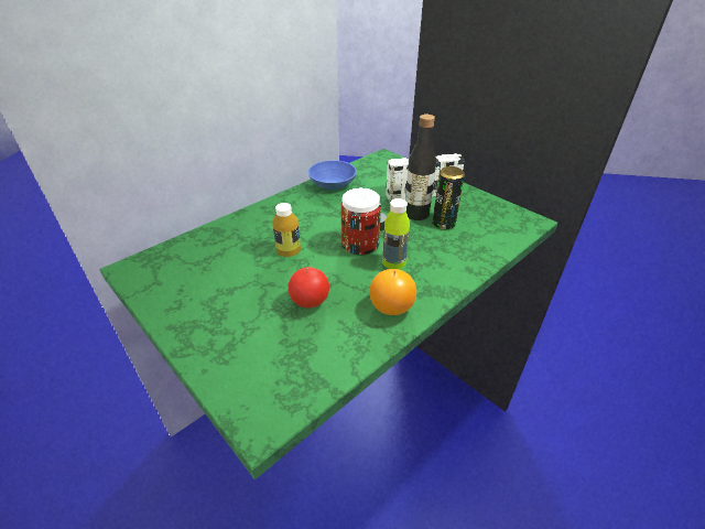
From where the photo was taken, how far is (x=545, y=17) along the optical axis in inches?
37.30

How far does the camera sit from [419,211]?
3.213ft

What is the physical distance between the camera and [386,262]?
859 mm

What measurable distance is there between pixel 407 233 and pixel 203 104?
0.642 meters

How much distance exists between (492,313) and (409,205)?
66.5cm

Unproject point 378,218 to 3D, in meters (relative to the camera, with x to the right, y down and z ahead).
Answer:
(0.051, -0.091, 0.855)

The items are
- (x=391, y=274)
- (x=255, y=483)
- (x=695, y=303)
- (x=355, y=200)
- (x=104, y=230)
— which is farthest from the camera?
(x=695, y=303)

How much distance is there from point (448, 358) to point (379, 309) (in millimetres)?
1120

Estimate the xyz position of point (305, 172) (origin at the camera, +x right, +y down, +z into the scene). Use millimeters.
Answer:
(-155, -304, 1419)

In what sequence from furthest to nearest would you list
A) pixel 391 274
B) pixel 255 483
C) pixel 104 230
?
1. pixel 255 483
2. pixel 104 230
3. pixel 391 274

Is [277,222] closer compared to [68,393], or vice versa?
[277,222]

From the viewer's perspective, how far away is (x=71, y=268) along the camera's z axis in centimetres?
230.9

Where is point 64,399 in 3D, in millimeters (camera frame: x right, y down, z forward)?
(-1131, 530, 1688)

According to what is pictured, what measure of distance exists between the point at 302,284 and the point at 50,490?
134.8 cm

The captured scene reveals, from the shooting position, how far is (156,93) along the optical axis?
0.988 m

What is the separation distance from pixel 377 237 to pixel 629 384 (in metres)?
1.473

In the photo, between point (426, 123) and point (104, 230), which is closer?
point (426, 123)

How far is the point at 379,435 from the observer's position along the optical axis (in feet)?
5.148

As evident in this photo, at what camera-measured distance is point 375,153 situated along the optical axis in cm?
127.1

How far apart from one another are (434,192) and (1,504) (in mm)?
1675

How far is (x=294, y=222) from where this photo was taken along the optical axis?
2.804ft

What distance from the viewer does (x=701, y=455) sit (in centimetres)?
151.0

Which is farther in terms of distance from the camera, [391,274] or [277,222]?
[277,222]
